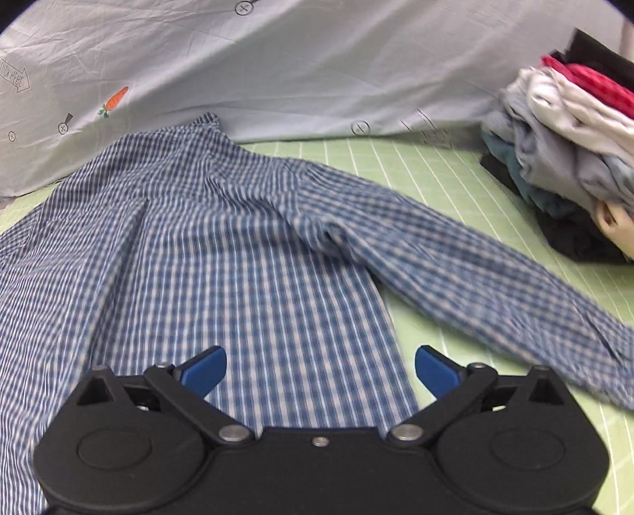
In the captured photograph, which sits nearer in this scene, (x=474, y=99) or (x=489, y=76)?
(x=489, y=76)

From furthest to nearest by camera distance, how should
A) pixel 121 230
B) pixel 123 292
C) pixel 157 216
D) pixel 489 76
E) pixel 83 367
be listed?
pixel 489 76 > pixel 157 216 > pixel 121 230 > pixel 123 292 > pixel 83 367

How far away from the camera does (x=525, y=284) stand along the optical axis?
0.232 metres

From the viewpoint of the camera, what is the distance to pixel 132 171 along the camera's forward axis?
0.350 m

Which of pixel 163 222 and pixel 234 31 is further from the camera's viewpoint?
pixel 234 31

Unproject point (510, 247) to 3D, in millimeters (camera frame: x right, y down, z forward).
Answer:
(198, -30, 268)

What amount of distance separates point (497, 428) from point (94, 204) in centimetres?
46.4

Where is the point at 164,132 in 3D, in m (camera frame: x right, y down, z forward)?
(-0.256, -0.231, 0.384)

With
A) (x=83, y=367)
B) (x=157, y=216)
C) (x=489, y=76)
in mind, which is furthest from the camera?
(x=489, y=76)

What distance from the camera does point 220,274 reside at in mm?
244

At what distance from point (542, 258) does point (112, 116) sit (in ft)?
2.274

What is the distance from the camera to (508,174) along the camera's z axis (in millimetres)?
335

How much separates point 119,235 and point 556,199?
475 mm

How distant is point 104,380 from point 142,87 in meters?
0.508

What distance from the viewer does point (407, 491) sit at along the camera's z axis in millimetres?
40

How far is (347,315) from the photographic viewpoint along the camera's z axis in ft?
0.728

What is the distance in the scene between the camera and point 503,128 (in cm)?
29.5

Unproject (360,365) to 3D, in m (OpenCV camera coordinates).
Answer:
(0.025, 0.061, 0.195)

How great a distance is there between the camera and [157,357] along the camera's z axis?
0.191 meters

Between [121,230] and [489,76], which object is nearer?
[121,230]

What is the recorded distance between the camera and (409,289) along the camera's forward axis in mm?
226

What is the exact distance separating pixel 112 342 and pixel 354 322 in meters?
0.199

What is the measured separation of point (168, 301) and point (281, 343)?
10.7 centimetres
